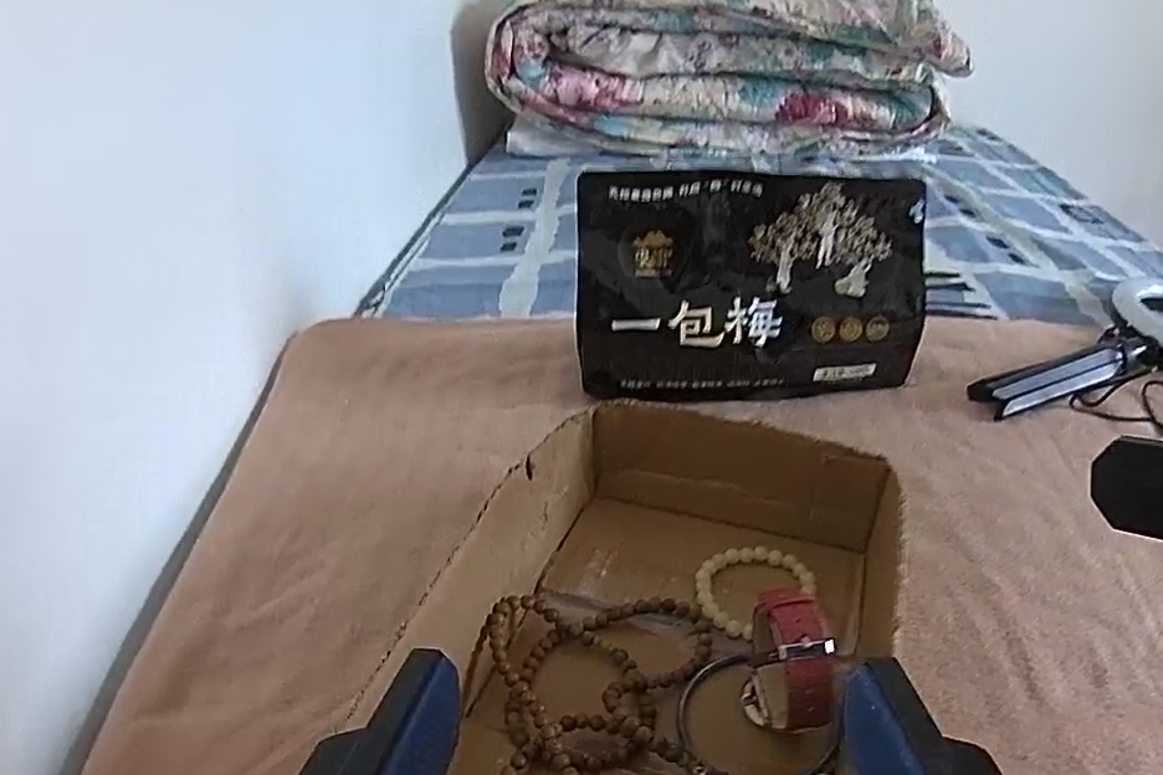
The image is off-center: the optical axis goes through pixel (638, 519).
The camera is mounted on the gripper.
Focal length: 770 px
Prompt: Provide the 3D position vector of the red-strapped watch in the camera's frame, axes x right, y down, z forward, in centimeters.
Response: (5.5, 7.2, 27.4)

